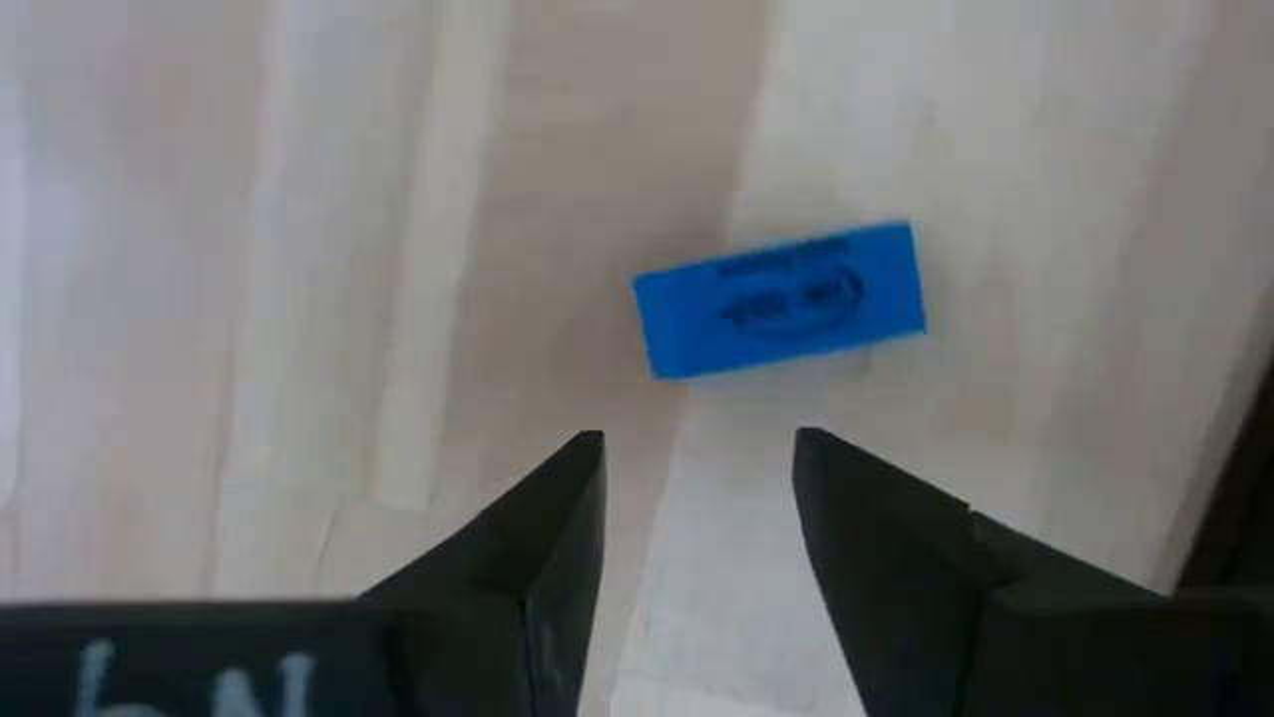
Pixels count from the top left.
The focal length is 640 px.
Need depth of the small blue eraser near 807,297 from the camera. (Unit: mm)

It's 113 millimetres away.

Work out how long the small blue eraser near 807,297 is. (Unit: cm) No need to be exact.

Maybe 5 centimetres.

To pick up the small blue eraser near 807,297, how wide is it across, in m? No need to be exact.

About 0.02 metres.

